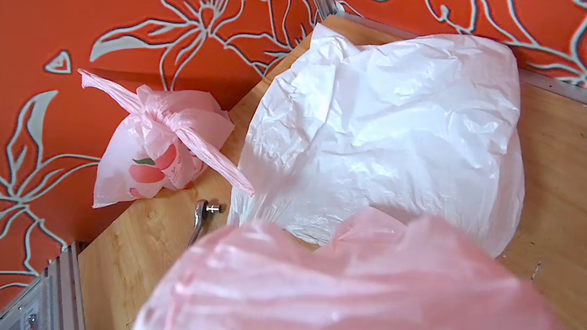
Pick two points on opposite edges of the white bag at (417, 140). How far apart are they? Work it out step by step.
Physical size ≈ 35.5 cm
Edges: (249, 129), (519, 148)
Size in the image = √((519 - 249)² + (148 - 129)²) = 271 px
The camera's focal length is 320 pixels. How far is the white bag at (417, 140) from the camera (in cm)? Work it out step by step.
Distance = focal length · physical size / size in the image = 320 · 35.5 / 271 = 41.9 cm
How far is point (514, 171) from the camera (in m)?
0.343
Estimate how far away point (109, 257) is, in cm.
60.2
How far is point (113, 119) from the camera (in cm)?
61.9
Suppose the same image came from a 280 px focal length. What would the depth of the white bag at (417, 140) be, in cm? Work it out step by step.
Distance = focal length · physical size / size in the image = 280 · 35.5 / 271 = 36.7 cm
